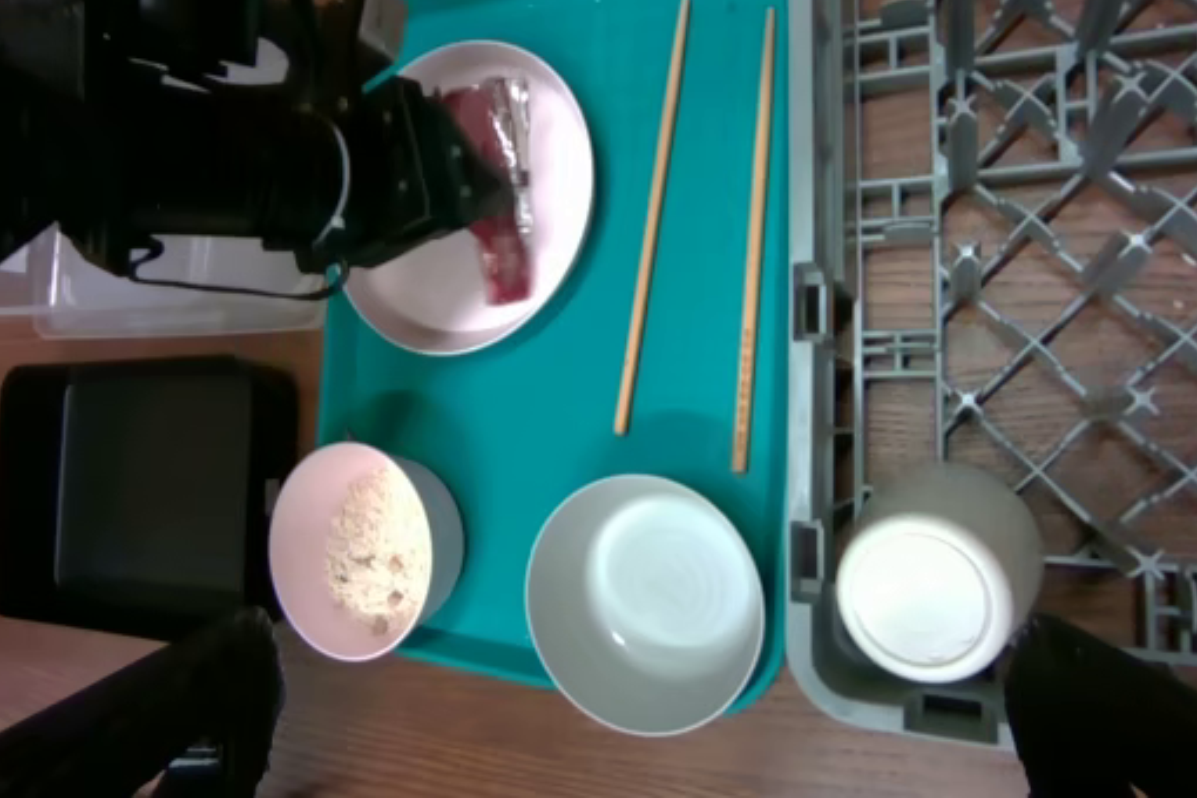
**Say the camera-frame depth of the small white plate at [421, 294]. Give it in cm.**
That's 46.8 centimetres.

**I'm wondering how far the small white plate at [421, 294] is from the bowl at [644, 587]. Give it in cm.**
Looks like 22.2 centimetres.

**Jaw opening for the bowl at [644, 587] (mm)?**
About 115 millimetres across.

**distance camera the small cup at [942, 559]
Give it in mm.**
241 millimetres from the camera.

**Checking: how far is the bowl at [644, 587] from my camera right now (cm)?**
Close to 39.5 centimetres.

